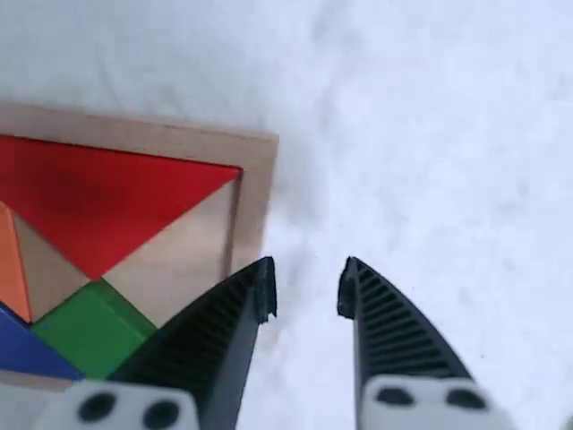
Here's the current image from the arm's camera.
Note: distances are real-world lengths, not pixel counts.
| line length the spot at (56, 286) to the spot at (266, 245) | 7.9 centimetres |
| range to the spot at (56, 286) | 14.9 centimetres |
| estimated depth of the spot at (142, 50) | 11.7 centimetres |
